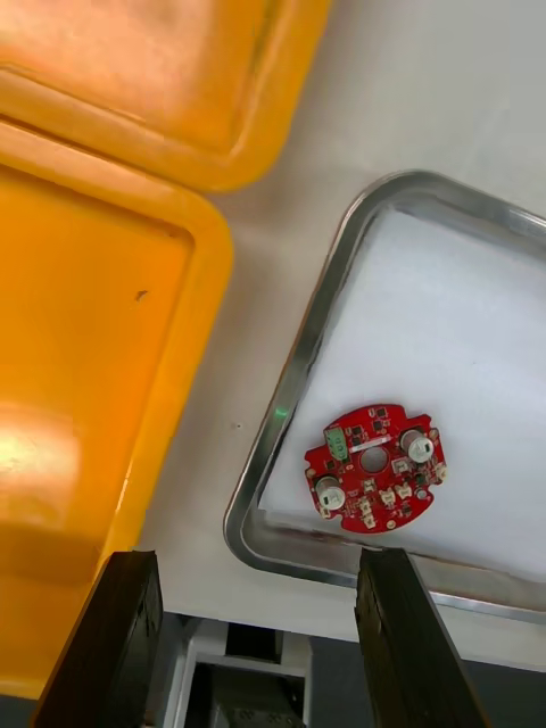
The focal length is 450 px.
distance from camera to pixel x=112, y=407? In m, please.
0.273 metres
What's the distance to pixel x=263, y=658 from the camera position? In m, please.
0.655 metres
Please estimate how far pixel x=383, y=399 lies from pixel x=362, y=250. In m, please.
0.097 metres
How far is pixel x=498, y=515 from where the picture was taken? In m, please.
0.330 metres
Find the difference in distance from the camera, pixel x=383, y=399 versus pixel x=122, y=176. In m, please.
0.117 metres
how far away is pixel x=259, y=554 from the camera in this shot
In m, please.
0.291 metres
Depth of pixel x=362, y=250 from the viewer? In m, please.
0.253 metres
